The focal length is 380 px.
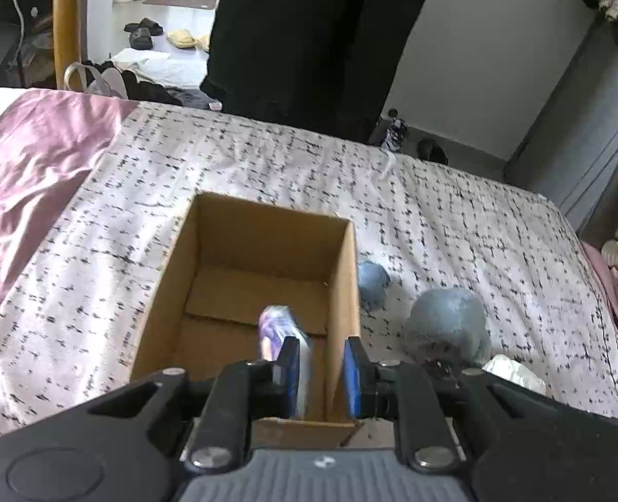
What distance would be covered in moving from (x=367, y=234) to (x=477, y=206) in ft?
0.791

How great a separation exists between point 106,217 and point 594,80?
169.7 cm

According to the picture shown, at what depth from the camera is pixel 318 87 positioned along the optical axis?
0.815 m

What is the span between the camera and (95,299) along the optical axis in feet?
1.136

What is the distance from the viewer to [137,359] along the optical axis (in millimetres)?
229

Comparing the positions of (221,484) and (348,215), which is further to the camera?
(348,215)

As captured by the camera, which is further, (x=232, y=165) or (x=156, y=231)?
(x=232, y=165)

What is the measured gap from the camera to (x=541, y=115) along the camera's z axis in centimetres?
146.6

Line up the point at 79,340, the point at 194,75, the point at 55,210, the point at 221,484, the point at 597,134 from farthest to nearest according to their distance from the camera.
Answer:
1. the point at 194,75
2. the point at 597,134
3. the point at 55,210
4. the point at 79,340
5. the point at 221,484

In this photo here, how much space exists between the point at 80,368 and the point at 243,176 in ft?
1.100

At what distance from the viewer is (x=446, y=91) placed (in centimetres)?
149.7

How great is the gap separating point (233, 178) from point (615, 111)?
139.8 centimetres

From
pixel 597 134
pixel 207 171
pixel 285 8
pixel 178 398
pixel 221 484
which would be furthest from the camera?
pixel 597 134

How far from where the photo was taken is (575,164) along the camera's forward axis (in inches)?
48.26

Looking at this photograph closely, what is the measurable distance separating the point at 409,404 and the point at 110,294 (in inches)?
14.10

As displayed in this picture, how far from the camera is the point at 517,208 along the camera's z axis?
2.109ft

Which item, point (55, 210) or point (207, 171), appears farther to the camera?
point (207, 171)

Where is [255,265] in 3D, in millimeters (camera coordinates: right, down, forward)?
(-58, 16, 409)

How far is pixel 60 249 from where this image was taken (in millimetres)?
376

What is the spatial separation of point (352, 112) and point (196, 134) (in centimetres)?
44.1

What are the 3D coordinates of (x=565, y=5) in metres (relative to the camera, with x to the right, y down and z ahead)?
(1.050, -1.029, 1.065)

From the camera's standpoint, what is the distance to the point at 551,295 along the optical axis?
0.512m

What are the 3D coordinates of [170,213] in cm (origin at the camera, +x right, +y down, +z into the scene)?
(-17.5, -4.7, 45.7)
